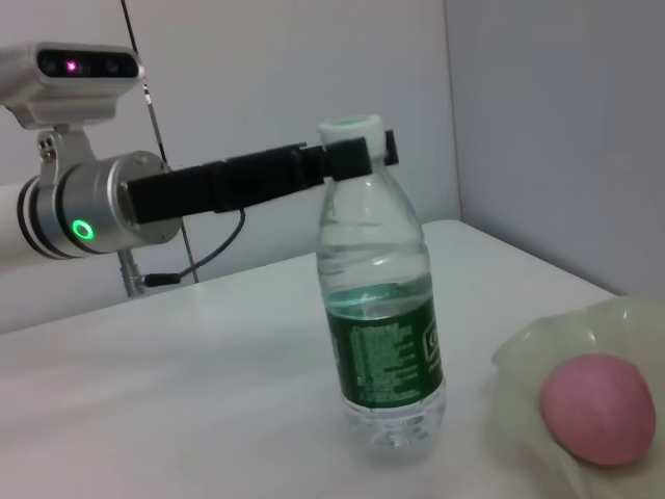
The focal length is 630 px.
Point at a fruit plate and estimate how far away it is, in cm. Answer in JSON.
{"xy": [624, 327], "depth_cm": 45.4}
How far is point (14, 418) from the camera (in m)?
0.533
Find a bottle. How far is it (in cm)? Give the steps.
Pixel: (372, 257)
Edges: (323, 291), (431, 276)
Span in pixels = sqrt((431 - 323)^2 + (291 - 276)^2) = 109 px
Actual span ≈ 6.1 cm
Distance = focal length * actual span / span in pixels = 630 * 6.1 / 109 = 35.3 cm
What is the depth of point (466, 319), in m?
0.585
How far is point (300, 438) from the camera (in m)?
0.455
